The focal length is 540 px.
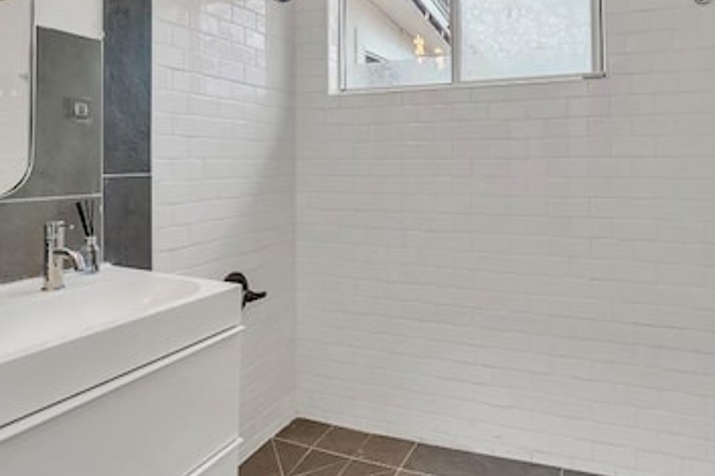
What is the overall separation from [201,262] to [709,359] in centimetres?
202

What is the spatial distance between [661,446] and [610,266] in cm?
74

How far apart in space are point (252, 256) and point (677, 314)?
178cm

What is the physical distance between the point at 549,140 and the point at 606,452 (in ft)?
4.30

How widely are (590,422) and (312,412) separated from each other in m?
1.31

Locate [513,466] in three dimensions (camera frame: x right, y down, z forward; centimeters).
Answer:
(67, 96, 235)

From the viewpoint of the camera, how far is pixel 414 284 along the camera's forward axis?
2529 mm

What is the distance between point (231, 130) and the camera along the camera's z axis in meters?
2.27

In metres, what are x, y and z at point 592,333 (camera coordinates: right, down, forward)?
(0.98, 0.39, 2.23)

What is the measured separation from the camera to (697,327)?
2.06 meters

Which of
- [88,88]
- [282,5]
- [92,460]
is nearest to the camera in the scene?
[92,460]

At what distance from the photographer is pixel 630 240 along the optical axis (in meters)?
2.12

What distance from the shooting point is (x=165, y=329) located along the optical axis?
1.27 m

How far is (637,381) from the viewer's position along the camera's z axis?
2.18 m

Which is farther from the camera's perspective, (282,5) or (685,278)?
(282,5)

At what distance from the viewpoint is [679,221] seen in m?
2.04

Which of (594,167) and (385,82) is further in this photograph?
(385,82)

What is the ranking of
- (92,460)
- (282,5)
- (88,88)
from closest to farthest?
1. (92,460)
2. (88,88)
3. (282,5)

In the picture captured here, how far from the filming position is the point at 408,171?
247cm

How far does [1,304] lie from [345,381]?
1.67 m

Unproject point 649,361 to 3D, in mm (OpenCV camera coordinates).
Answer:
(1179, 487, 2151)

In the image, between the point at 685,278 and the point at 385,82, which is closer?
the point at 685,278

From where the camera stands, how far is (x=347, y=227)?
2.64m
